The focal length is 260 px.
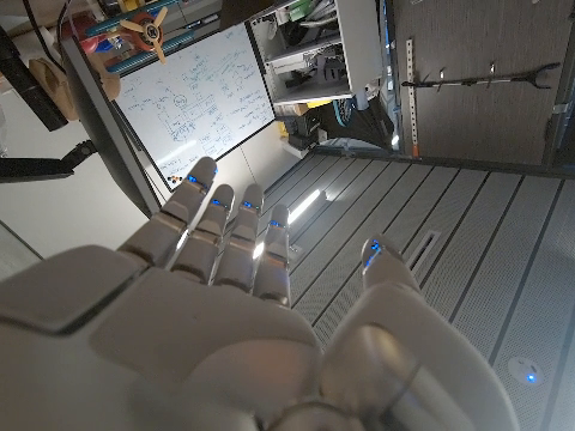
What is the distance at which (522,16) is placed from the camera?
1586 millimetres

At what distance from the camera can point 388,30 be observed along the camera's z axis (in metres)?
2.01

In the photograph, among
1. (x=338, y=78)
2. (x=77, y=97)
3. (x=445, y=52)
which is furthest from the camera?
(x=338, y=78)

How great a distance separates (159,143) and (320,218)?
1394mm

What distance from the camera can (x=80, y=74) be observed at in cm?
46.0

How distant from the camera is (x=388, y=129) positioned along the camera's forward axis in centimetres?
242.5

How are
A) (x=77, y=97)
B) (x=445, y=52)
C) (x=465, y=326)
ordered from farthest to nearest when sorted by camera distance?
(x=445, y=52) > (x=465, y=326) > (x=77, y=97)

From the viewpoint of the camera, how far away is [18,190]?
65.80 inches

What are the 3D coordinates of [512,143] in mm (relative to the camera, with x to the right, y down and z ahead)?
(1624, -482, 1971)

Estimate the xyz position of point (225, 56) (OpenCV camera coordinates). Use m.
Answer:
(-0.488, -1.151, 2.108)

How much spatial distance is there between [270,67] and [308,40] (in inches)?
15.46

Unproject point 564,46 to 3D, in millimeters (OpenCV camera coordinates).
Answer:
(1569, -885, 1562)

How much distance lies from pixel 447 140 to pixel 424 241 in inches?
35.18

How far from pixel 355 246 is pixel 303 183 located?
1.05 metres

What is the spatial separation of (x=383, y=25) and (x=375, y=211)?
4.170 feet

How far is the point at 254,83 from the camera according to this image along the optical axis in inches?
91.50

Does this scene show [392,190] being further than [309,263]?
Yes

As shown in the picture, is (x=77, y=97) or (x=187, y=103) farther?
(x=187, y=103)

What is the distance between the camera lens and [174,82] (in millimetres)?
1915

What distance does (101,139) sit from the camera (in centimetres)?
57.3

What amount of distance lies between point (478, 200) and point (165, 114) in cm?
236.9

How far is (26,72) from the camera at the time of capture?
43.5cm

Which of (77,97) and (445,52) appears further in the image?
(445,52)
